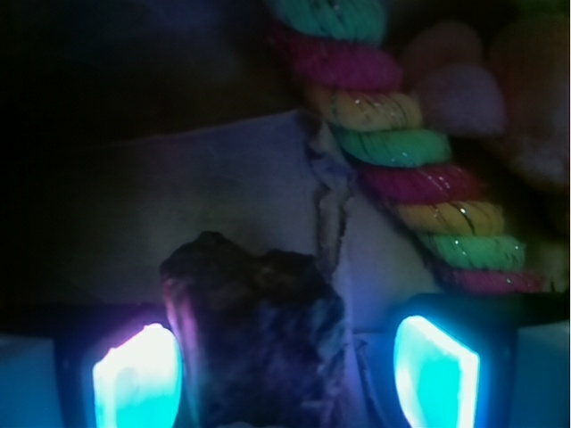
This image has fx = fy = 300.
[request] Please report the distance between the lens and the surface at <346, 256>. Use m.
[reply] 0.071 meters or so.
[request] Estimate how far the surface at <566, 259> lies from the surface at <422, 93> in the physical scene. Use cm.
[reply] Estimated: 5.8 centimeters.
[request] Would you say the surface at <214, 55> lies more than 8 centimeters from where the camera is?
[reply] no
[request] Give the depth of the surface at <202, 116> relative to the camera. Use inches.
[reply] 2.5 inches or so.
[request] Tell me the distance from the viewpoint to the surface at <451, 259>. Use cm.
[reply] Approximately 6.3 centimeters.
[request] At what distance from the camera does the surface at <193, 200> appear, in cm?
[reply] Roughly 6.7 centimeters from the viewpoint.
